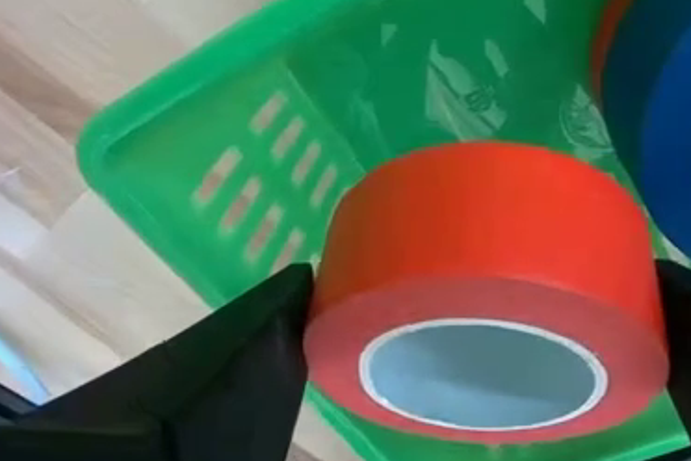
Judging by the image, which way, down or up, should the red tape roll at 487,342 go to reach the green basket at 422,49?
[A] up
[B] down
[A] up
Is the red tape roll narrow enough to fit between gripper fingers opened all the way to 100 millimeters?
[A] No
[B] Yes
[B] Yes
Give the horizontal direction the red tape roll has to move in to be centred in the image.
[A] right
[B] left
[B] left
